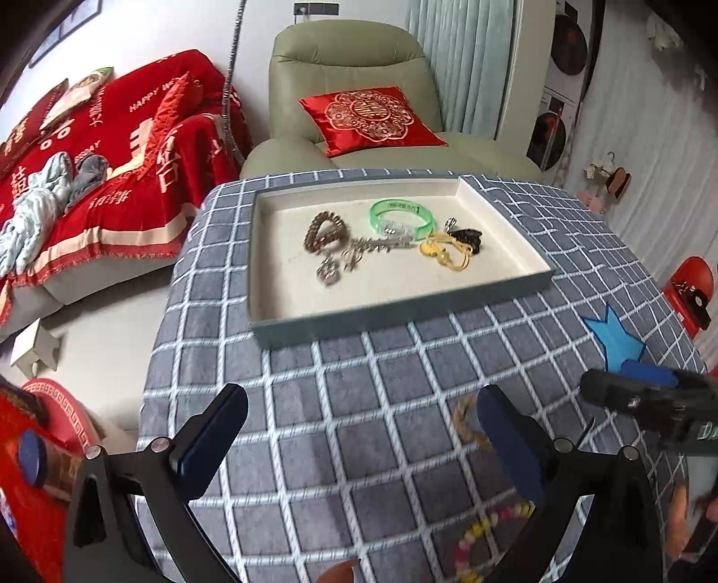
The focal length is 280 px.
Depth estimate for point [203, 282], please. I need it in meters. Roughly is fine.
That's 0.24 m.

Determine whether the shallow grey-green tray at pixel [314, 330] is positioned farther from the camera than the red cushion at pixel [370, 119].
No.

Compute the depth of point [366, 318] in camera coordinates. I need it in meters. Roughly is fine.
Its depth is about 0.20 m.

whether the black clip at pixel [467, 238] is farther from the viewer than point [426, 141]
No.

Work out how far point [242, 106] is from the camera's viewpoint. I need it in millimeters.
Its depth is about 1091 mm.

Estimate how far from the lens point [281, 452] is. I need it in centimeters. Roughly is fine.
About 15 cm.

